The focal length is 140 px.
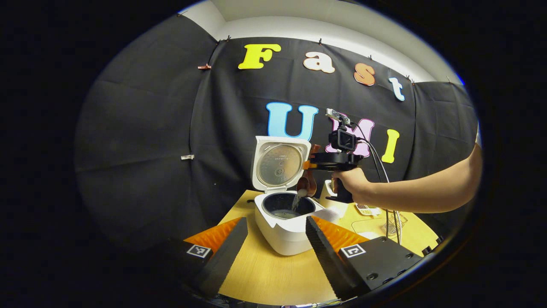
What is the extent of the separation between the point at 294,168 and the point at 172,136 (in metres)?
0.719

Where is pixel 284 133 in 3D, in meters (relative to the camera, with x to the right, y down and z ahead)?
(0.060, -0.161, 0.848)

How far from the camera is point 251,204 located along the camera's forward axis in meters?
0.715

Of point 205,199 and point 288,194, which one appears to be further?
point 205,199

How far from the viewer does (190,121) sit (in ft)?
2.516

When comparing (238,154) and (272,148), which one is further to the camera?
(238,154)

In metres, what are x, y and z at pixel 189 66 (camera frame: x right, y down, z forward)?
(-0.568, -0.679, 0.585)

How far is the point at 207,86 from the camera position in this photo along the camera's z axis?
0.781 meters

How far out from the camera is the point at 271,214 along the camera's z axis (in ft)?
1.362

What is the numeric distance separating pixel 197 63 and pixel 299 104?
82.5 centimetres

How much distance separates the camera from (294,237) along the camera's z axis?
312mm

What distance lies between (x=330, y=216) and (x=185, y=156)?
2.857ft

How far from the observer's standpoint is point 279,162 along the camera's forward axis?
546 mm

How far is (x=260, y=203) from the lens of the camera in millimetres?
488

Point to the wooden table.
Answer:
[265,273]

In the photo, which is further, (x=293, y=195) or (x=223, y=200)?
(x=223, y=200)

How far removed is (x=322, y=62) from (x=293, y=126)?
62.2 cm

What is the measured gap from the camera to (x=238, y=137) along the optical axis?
0.841 m
